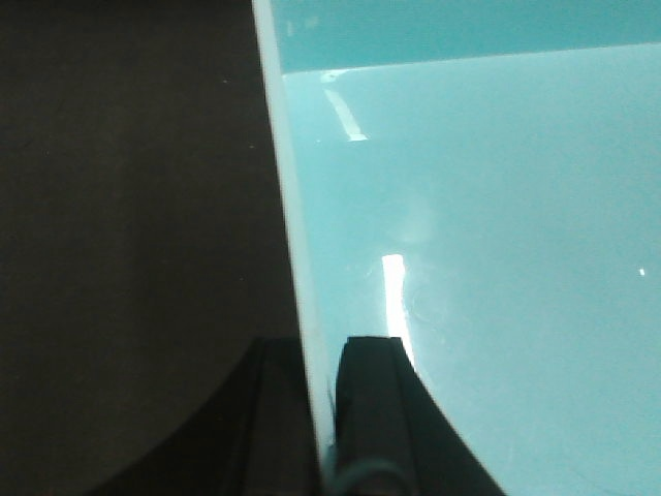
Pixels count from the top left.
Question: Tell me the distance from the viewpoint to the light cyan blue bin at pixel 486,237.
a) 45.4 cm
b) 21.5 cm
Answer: b

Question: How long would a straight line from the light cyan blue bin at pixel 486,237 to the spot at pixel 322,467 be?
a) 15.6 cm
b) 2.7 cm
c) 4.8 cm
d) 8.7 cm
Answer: a

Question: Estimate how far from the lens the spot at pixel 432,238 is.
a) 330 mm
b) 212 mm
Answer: b

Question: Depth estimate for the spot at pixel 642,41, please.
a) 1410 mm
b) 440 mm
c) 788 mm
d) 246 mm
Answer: d

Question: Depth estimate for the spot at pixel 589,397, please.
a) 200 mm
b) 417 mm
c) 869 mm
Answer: a

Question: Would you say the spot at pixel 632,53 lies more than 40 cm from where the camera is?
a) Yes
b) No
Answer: b

